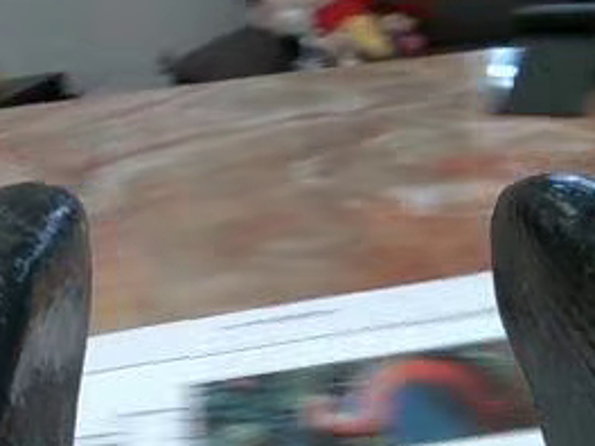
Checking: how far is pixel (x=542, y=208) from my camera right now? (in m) 0.092 metres.
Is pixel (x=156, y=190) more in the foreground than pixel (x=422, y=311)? No.
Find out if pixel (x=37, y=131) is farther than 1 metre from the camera No.
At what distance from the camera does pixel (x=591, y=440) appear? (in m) 0.080 metres.
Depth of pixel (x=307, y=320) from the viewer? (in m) 0.334 metres.
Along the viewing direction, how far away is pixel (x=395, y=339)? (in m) 0.313 metres.
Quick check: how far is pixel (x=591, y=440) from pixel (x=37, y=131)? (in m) 0.841 metres.
